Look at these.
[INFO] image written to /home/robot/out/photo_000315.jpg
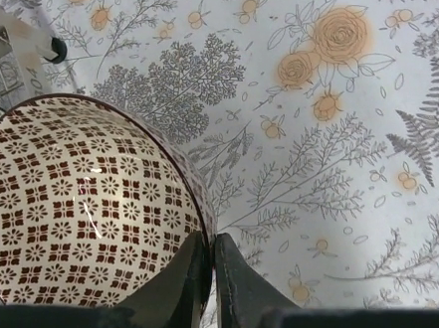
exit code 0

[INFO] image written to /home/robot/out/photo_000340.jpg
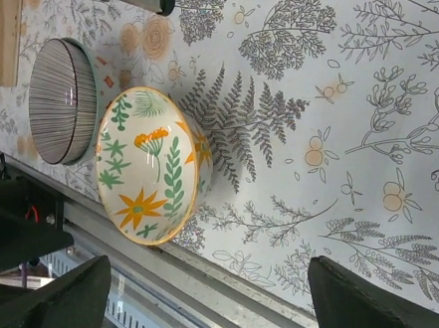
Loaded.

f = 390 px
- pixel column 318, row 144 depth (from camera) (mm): 263
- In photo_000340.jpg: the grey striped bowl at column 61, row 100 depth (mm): 410
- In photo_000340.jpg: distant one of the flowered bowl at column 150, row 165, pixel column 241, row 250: flowered bowl at column 150, row 165
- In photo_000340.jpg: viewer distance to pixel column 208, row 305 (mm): 337
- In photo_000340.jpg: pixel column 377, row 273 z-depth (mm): 239
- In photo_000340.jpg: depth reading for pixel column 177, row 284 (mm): 362
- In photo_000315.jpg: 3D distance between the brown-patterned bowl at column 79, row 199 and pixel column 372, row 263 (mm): 218
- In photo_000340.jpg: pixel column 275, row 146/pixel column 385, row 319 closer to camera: pixel column 385, row 319
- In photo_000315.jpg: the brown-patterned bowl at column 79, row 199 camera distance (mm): 195
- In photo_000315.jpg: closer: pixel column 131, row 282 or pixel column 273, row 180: pixel column 131, row 282
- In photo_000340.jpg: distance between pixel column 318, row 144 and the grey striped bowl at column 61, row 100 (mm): 280
